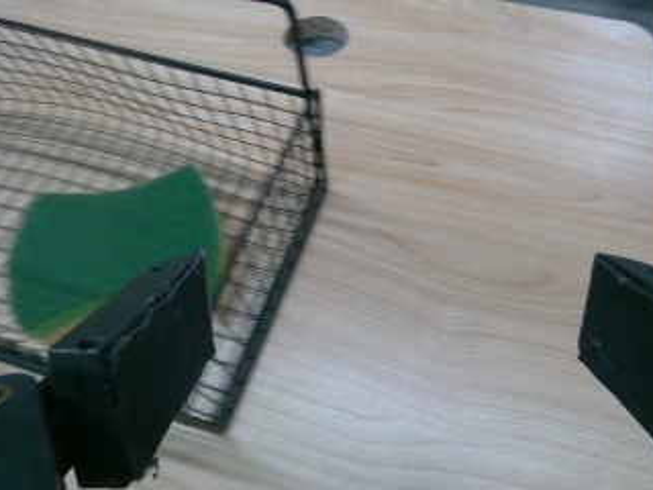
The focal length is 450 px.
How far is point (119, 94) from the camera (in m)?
0.30
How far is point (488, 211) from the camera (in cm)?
25.6
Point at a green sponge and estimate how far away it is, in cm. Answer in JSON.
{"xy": [94, 237], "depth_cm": 24.8}
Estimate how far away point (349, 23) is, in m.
0.34
